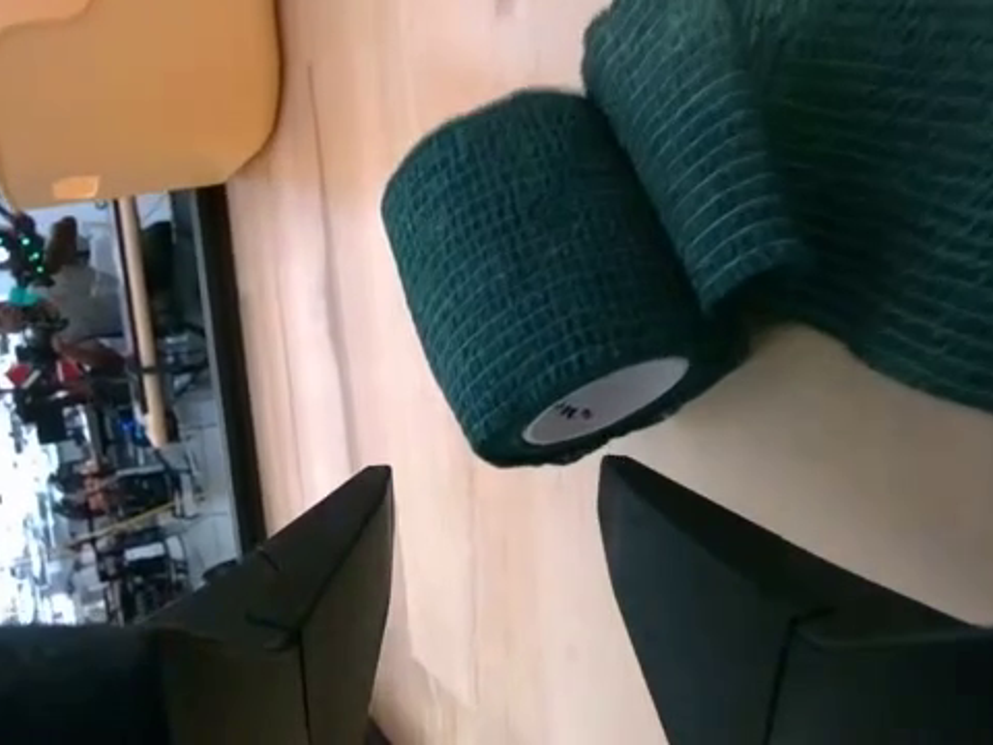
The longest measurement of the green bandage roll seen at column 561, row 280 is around 2.3 inches.
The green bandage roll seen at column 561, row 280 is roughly 1.6 inches across.
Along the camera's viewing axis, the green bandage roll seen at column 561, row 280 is 3.9 inches out.
